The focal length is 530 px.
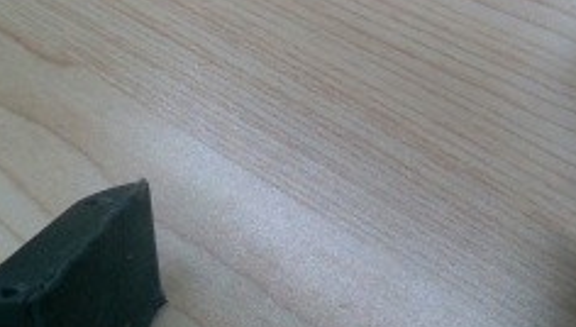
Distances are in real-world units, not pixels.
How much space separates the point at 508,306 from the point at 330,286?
1.31 inches

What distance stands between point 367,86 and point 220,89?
0.111ft

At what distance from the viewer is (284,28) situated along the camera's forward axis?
5.23 inches

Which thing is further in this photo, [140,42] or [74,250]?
[140,42]

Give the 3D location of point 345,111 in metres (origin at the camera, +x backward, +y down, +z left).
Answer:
(-0.119, -0.012, -0.013)

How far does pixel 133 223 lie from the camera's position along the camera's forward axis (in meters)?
0.087

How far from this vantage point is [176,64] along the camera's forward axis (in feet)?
0.424

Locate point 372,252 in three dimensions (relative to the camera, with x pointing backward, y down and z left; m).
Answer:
(-0.102, 0.017, -0.017)

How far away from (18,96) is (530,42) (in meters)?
0.122

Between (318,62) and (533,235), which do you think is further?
(318,62)

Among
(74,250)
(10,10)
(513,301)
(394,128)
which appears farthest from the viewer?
(10,10)

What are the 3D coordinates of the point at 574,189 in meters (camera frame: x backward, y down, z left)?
(-0.105, 0.005, -0.060)

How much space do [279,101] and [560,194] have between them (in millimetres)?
64

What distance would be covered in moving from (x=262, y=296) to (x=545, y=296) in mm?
53

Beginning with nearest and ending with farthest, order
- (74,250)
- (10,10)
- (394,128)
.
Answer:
(74,250)
(394,128)
(10,10)

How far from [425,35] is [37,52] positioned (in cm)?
9.5

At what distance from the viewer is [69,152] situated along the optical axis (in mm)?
119

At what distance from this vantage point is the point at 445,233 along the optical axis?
103 millimetres

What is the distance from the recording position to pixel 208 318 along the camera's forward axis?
9.8 cm

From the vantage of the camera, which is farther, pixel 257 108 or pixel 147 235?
pixel 257 108

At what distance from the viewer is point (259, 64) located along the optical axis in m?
0.127

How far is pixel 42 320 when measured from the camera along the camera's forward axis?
63mm

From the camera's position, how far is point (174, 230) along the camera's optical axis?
10.8 centimetres
